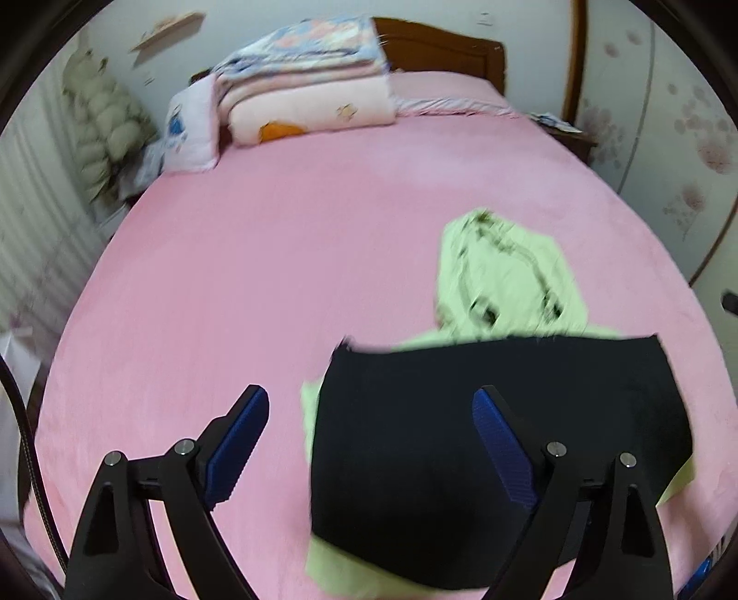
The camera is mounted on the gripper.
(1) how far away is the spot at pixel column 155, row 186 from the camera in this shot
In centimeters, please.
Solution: 84.7
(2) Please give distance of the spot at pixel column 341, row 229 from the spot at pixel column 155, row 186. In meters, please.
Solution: 0.954
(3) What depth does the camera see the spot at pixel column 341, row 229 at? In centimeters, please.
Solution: 54.9
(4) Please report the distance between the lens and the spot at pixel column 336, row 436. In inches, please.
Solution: 12.0
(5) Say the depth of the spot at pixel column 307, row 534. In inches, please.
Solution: 9.7
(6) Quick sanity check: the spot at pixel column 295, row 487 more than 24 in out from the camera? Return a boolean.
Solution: false
